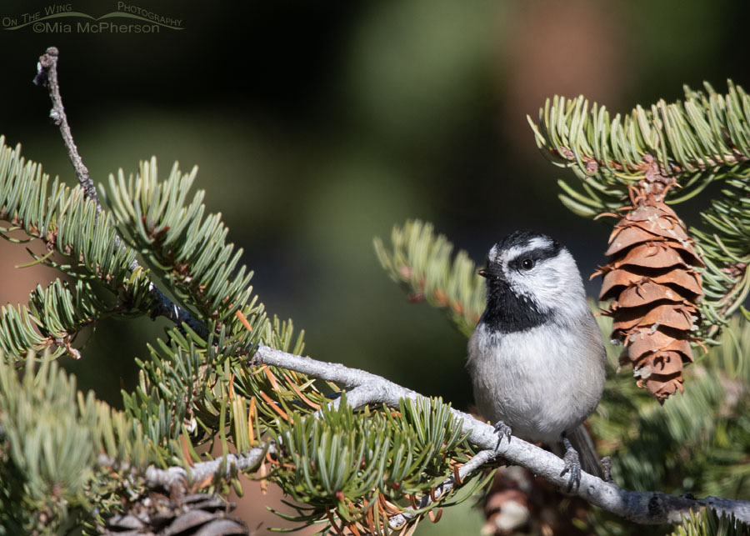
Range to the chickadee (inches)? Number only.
14.2

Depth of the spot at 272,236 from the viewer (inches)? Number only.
18.6

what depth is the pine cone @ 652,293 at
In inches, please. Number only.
10.8

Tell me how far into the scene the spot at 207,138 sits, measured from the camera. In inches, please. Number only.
17.2

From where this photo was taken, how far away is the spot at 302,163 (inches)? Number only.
17.9

